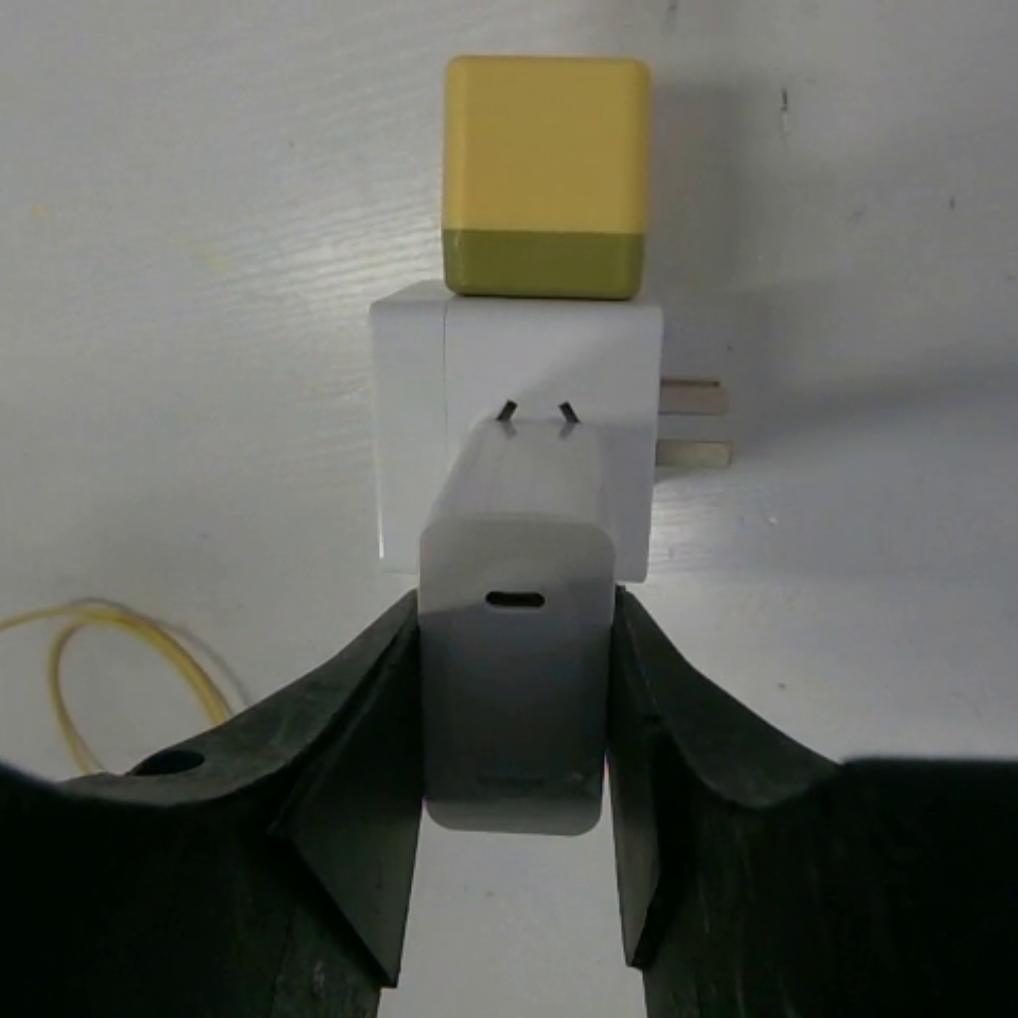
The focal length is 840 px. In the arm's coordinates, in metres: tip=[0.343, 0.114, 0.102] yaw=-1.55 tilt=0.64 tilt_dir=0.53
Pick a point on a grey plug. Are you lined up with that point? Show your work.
Grey plug: pixel (516, 711)
Where the gripper would land if lowered vertically: (519, 608)
Gap right in the picture: about 0.009 m
Gap up in the picture: about -0.005 m
Picture right, in the arm's axes = (cos(yaw), sin(yaw)) = (cos(-1.55), sin(-1.55)) = (0.021, -1.000)
Picture up, in the arm's axes = (-sin(yaw), cos(yaw)) = (1.000, 0.021)
Move = gap right * picture right + gap up * picture up = 0.009 * (0.021, -1.000) + (-0.005) * (1.000, 0.021) = (-0.005, -0.009) m
New position = tip + move = (0.343, 0.114) + (-0.005, -0.009) = (0.338, 0.105) m
Length of the move = sqrt((-0.005)^2 + (-0.009)^2) = 0.010 m
Lined up (within 0.02 m)? 0.010 < 0.02, so yes
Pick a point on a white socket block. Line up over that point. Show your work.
White socket block: pixel (423, 454)
Where the gripper would land if lowered vertically: (519, 608)
Gap right in the picture: about -0.031 m
Gap up in the picture: about 0.020 m
Picture right, in the arm's axes = (cos(yaw), sin(yaw)) = (cos(-1.55), sin(-1.55)) = (0.021, -1.000)
Picture up, in the arm's axes = (-sin(yaw), cos(yaw)) = (1.000, 0.021)
Move = gap right * picture right + gap up * picture up = -0.031 * (0.021, -1.000) + 0.020 * (1.000, 0.021) = (0.019, 0.031) m
New position = tip + move = (0.343, 0.114) + (0.019, 0.031) = (0.362, 0.145) m
Length of the move = sqrt(0.019^2 + 0.031^2) = 0.036 m
Lined up before moving (within 0.02 m)? 0.036 >= 0.02, so no
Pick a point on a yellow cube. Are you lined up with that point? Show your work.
Yellow cube: pixel (548, 174)
Where the gripper would land if lowered vertically: (519, 608)
Gap right in the picture: about -0.007 m, ignoring height (the point only appears right of the landing spot because of the viewpoint)
Gap up in the picture: about 0.074 m
Picture right, in the arm's axes = (cos(yaw), sin(yaw)) = (cos(-1.55), sin(-1.55)) = (0.021, -1.000)
Picture up, in the arm's axes = (-sin(yaw), cos(yaw)) = (1.000, 0.021)
Move = gap right * picture right + gap up * picture up = -0.007 * (0.021, -1.000) + 0.074 * (1.000, 0.021) = (0.074, 0.009) m
New position = tip + move = (0.343, 0.114) + (0.074, 0.009) = (0.417, 0.123) m
Length of the move = sqrt(0.074^2 + 0.009^2) = 0.075 m
Lined up (within 0.02 m)? 0.075 >= 0.02, so no
